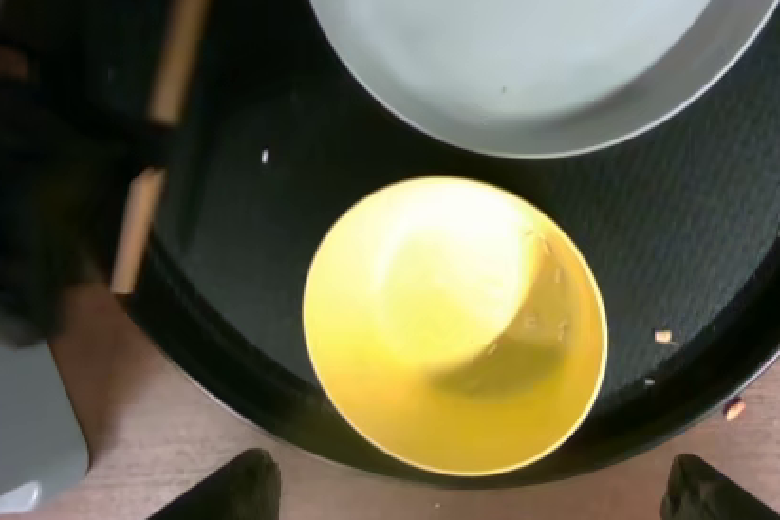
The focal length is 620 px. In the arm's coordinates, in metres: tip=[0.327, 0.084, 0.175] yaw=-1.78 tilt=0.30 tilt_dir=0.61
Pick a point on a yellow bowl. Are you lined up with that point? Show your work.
Yellow bowl: pixel (456, 329)
Spot straight below the gripper: (557, 258)
Gap right in the picture: about -0.047 m
Gap up in the picture: about -0.040 m
Picture right, in the arm's axes = (cos(yaw), sin(yaw)) = (cos(-1.78), sin(-1.78)) = (-0.208, -0.978)
Picture up, in the arm's axes = (-sin(yaw), cos(yaw)) = (0.978, -0.208)
Move = gap right * picture right + gap up * picture up = -0.047 * (-0.208, -0.978) + (-0.040) * (0.978, -0.208) = (-0.029, 0.054) m
New position = tip + move = (0.327, 0.084) + (-0.029, 0.054) = (0.298, 0.138) m
Length of the move = sqrt((-0.029)^2 + 0.054^2) = 0.061 m
Lined up (within 0.02 m)? 0.061 >= 0.02, so no
